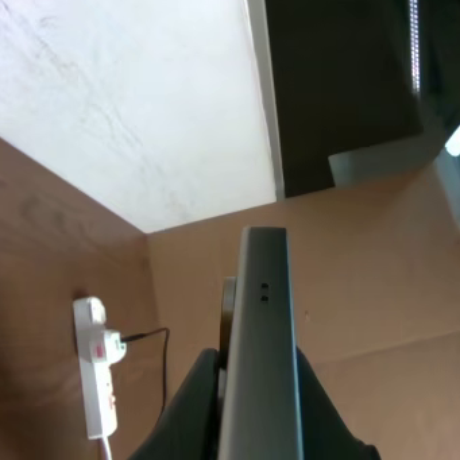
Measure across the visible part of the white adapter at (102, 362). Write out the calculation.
True size ≈ 20.4 cm
Edges: (95, 297), (110, 433)
Size in pixels = √((110 − 95)² + (433 − 297)²) = 137 px
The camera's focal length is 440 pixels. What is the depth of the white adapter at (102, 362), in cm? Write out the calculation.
Distance = focal length × true size ÷ size in pixels = 440 × 20.4 ÷ 137 = 65.5 cm
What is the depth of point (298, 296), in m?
1.06
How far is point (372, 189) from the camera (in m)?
1.10
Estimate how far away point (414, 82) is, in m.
0.78
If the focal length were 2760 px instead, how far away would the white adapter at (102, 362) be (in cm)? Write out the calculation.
Distance = focal length × true size ÷ size in pixels = 2760 × 20.4 ÷ 137 = 411.0 cm
